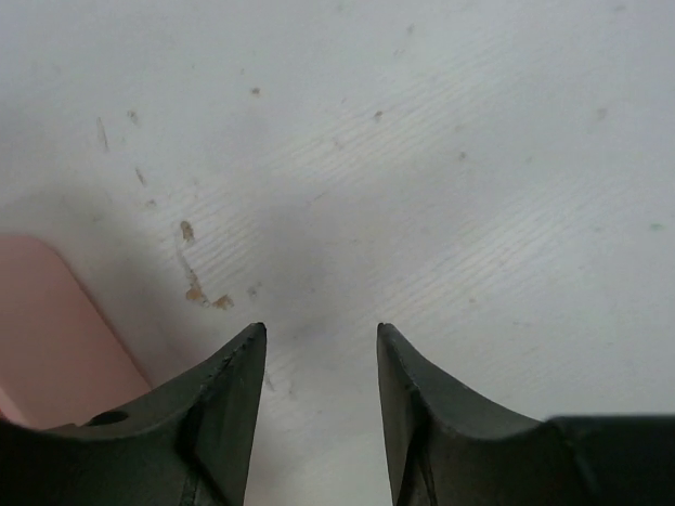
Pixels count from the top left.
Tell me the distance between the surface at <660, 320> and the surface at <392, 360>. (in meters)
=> 0.197
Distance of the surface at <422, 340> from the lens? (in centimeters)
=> 21.0
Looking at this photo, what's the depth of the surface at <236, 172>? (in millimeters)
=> 191
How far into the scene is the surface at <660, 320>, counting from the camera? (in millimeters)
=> 222
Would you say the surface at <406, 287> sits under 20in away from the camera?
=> yep
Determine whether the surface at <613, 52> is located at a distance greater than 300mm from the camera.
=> nope
